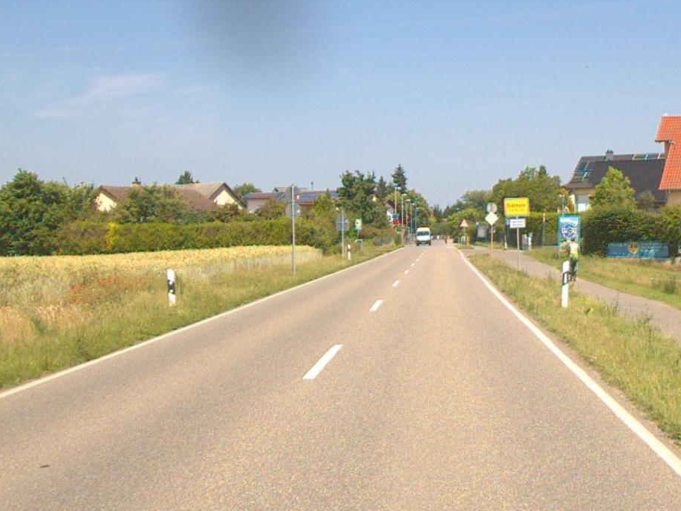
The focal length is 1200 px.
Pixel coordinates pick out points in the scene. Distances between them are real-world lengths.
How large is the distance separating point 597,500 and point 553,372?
6.62 meters

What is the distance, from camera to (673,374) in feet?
38.2

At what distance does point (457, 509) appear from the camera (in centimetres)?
677

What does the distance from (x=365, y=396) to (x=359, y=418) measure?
1468 millimetres

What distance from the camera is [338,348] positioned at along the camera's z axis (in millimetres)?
16261

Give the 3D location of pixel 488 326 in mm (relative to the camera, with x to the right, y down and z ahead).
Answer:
(2450, 1122, 19804)

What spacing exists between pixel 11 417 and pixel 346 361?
4669mm

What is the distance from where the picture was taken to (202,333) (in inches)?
810

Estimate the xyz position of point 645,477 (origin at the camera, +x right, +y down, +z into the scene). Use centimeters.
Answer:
(192, 134, 747)

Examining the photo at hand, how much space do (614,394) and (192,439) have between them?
4.22 meters

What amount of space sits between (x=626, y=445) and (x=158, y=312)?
1649cm

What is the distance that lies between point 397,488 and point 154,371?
7614 millimetres

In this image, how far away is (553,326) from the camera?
19368 millimetres

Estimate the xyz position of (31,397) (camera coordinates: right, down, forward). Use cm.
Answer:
(-308, 136, 1253)

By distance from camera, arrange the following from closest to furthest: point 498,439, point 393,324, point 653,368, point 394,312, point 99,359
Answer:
point 498,439 < point 653,368 < point 99,359 < point 393,324 < point 394,312

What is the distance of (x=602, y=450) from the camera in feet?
27.5

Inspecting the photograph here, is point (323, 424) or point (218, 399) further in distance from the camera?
point (218, 399)

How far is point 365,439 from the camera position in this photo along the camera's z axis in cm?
901

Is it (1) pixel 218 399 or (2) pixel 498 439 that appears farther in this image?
(1) pixel 218 399

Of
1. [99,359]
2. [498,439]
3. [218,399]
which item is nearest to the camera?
[498,439]

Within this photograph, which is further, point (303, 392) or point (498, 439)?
point (303, 392)

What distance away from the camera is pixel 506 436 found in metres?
9.15

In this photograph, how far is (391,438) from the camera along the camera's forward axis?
29.8 feet
